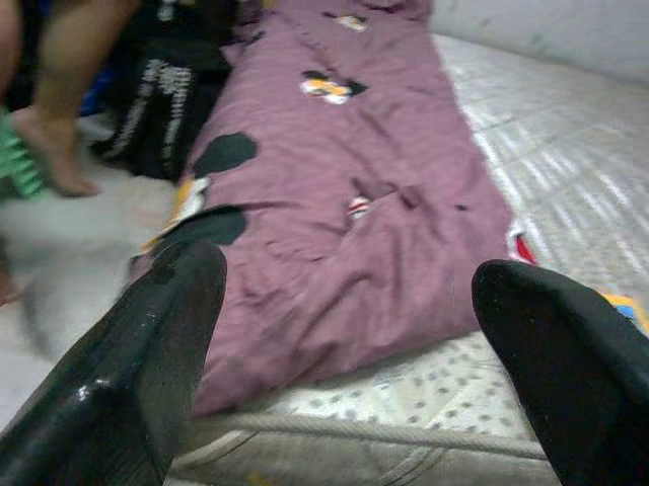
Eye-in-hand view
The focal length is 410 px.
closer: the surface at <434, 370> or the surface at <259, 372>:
The surface at <259, 372>
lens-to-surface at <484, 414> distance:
0.335 m
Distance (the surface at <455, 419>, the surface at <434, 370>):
0.043 m
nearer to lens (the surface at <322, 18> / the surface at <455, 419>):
The surface at <455, 419>
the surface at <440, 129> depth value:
0.701 m
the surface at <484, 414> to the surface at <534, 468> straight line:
0.052 m
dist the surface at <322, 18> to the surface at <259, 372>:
1.025 m
